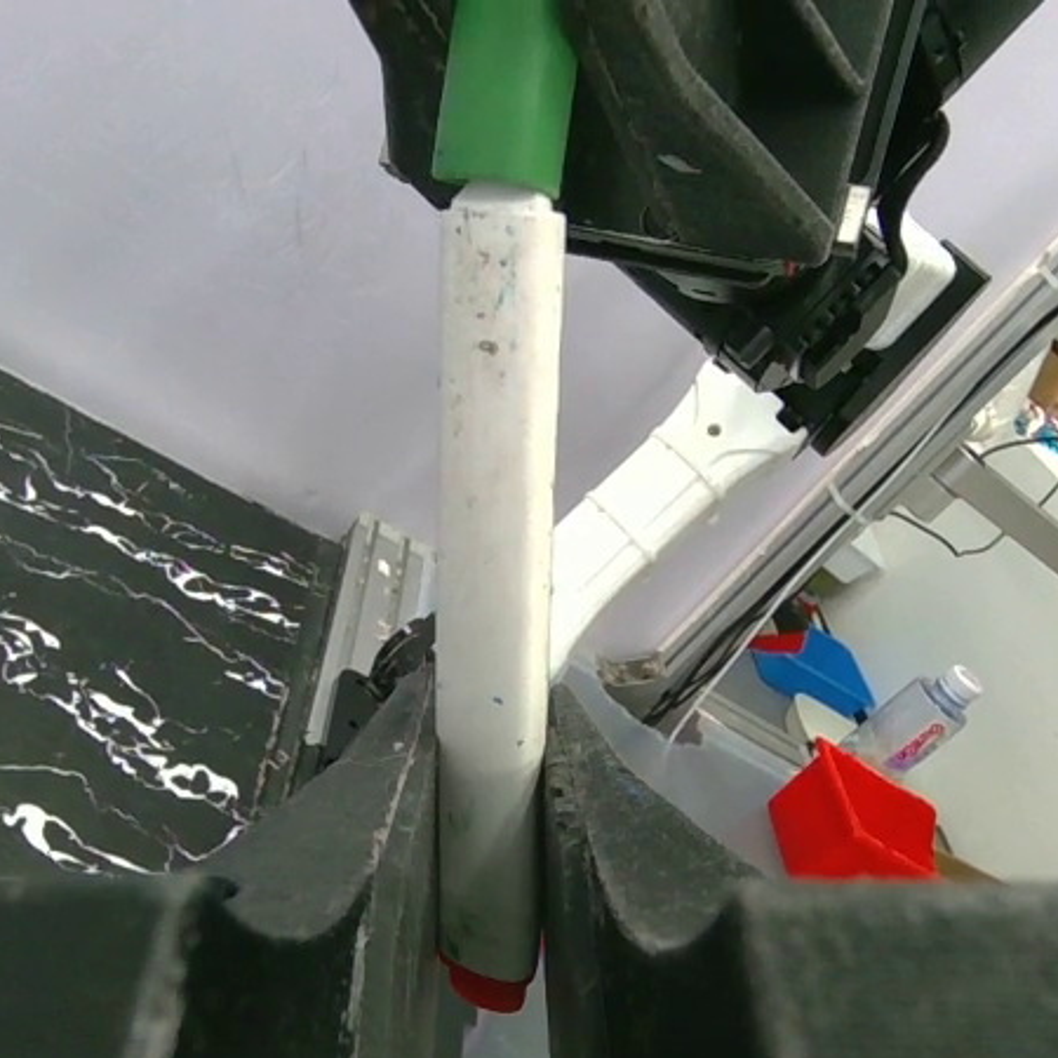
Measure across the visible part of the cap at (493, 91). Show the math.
True span ≈ 1.3 cm
Edge pixels: (445, 84), (573, 103)
Apparent span = sqrt((573 - 445)^2 + (103 - 84)^2) = 129 px
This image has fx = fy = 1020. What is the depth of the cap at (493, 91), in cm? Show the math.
Depth = focal length * true span / apparent span = 1020 * 1.3 / 129 = 10.3 cm
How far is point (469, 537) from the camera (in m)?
0.107
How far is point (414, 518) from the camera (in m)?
0.808
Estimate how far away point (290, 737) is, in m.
0.602
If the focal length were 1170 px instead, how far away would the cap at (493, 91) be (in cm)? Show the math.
Depth = focal length * true span / apparent span = 1170 * 1.3 / 129 = 11.8 cm
